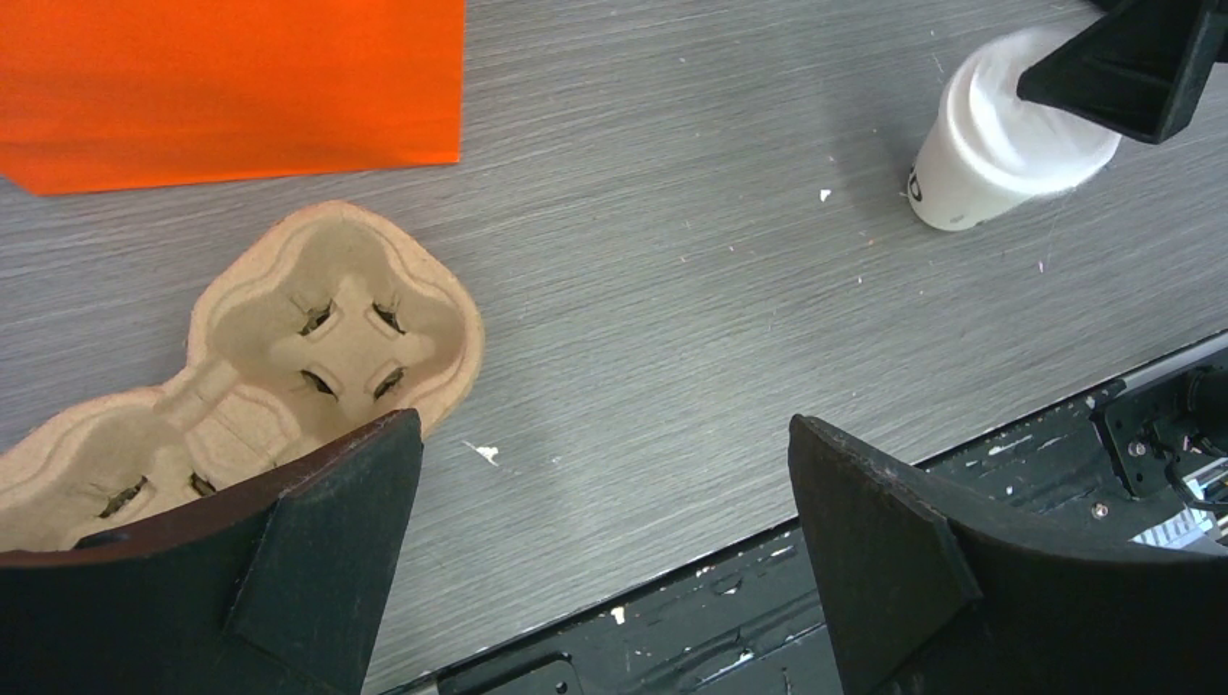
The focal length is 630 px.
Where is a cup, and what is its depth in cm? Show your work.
Location: (1012, 151)
Endpoints: (963, 63), (1029, 198)
Size in the image = sqrt((1029 - 963)^2 + (198 - 63)^2) = 150 px
Physical size: about 8.2 cm
Distance = focal length * physical size / size in the image = 630 * 8.2 / 150 = 34.4 cm
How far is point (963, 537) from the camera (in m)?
0.077
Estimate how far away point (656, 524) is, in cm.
36.6
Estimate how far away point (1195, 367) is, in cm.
47.5
